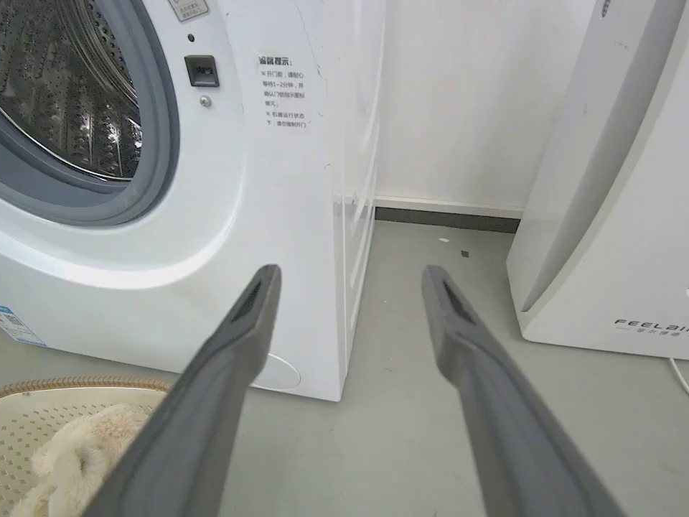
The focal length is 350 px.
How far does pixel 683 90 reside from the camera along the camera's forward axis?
1.047 feet

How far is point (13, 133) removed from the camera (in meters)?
0.427

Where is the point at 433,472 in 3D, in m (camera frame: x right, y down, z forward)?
(0.124, 0.297, 0.489)

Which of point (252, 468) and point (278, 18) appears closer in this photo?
point (278, 18)

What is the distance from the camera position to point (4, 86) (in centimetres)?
43.9

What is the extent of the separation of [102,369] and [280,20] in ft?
2.120

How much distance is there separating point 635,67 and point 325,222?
36.2 cm

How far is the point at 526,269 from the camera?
2.040 ft

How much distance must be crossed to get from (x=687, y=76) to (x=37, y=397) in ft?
2.611

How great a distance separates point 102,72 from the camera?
525 mm

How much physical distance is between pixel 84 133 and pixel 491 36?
0.693 metres

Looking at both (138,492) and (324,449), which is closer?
(138,492)

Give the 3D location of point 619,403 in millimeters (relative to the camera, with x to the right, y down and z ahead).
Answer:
(437, 231, 550)

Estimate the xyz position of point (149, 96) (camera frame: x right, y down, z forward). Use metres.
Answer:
(-0.155, -0.129, 0.275)

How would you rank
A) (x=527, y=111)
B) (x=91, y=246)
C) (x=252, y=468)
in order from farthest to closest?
(x=527, y=111) > (x=252, y=468) > (x=91, y=246)

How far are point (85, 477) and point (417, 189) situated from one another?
761 millimetres

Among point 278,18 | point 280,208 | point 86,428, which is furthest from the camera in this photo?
point 86,428

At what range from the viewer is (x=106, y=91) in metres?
0.557

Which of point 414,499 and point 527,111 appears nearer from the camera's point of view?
point 414,499

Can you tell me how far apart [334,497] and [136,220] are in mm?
429

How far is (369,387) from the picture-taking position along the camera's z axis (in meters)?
0.585

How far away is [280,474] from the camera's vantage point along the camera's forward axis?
489 millimetres

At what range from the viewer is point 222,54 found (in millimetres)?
247
